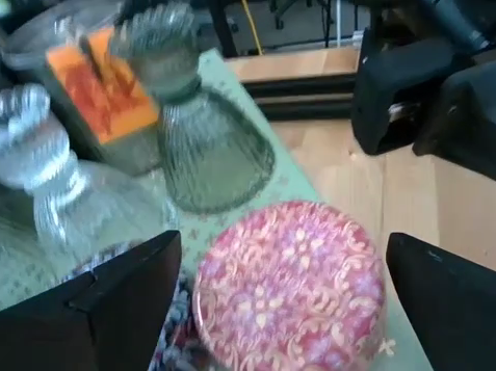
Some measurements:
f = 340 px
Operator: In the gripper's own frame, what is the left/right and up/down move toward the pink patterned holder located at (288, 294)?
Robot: right: 0.001 m and down: 0.009 m
